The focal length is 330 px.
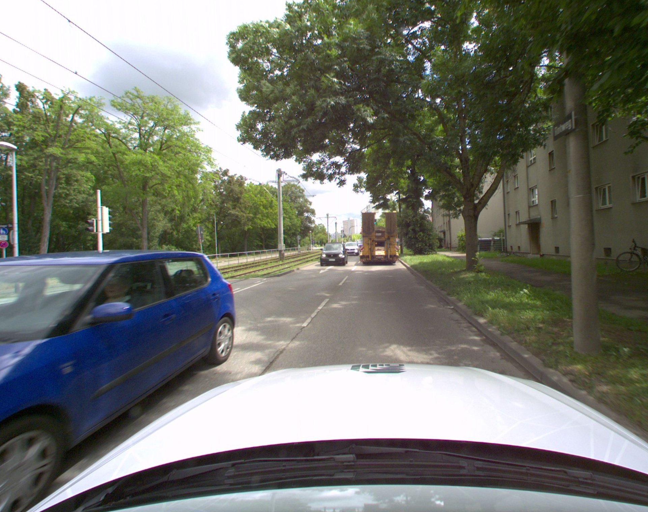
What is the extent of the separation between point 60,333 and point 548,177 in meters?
21.6

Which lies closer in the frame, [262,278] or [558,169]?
[262,278]

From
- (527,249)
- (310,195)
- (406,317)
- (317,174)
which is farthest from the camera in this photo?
(310,195)

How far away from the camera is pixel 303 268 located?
64.7ft

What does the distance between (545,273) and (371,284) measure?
6578 mm

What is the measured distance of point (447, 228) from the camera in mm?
39487

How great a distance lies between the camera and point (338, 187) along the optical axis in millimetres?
14654

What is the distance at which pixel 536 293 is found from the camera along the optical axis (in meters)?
6.80

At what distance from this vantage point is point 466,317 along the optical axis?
6084mm

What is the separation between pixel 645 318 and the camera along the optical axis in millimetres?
4638

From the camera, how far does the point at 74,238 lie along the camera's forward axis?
49.8 metres

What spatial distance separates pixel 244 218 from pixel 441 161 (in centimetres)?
3827

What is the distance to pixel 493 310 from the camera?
5405 mm

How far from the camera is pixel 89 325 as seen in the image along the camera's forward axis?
2.81m

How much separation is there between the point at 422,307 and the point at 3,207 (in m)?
36.4

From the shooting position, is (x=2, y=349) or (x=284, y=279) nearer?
(x=2, y=349)

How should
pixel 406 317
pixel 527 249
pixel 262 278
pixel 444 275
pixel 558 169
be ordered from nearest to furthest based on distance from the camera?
pixel 406 317, pixel 444 275, pixel 262 278, pixel 558 169, pixel 527 249

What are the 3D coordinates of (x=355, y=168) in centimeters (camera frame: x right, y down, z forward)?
(149, -396, 1474)

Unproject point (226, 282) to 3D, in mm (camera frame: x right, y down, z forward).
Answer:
(-1293, 350, 4766)

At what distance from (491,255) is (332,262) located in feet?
39.4

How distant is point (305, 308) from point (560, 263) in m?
11.6

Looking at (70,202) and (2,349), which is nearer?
(2,349)

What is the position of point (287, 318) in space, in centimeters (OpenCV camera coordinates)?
(-70, 125, 697)
